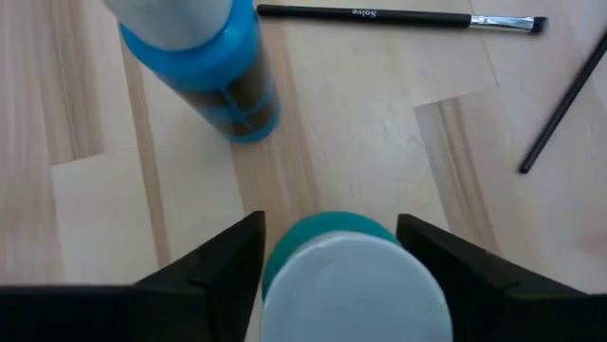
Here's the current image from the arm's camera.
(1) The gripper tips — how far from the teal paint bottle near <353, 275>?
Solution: 2.2 inches
